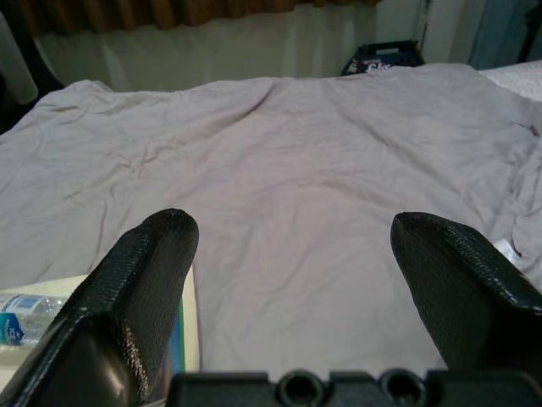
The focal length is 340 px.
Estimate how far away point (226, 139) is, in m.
0.783
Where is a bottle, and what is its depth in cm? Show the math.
Pixel: (27, 315)
Edges: (30, 346), (33, 295)
Apparent size = √((33 − 30)² + (346 − 295)²) = 51 px
Physical size ≈ 5.4 cm
Distance = focal length × physical size / apparent size = 340 × 5.4 / 51 = 36.0 cm
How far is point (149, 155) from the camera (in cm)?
73.9
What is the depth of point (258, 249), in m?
0.503
